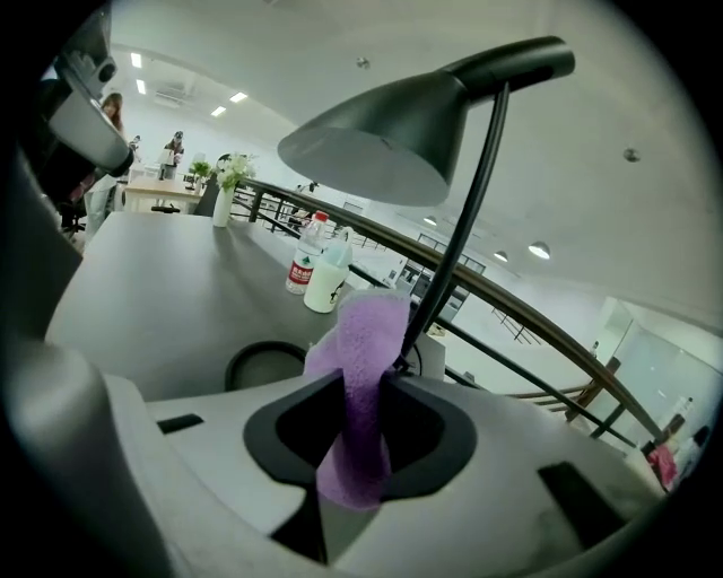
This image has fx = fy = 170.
- Tell me by how much the thin stem located at x=456, y=238 is farther from the camera than the shade located at x=379, y=140. Use cm. Tell me briefly.
- The gap is 2.9 cm.
- whether the spot at pixel x=224, y=317 is farther from the viewer than the spot at pixel x=419, y=154
- yes
- Using depth, how far is the shade located at x=379, y=140 from the thin stem located at x=456, y=238, in cm? Tell me briefly.
- Straight line: 7.8 cm.
- Is the gap between the camera and the spot at pixel x=429, y=251 smaller than 40 cm?
- no
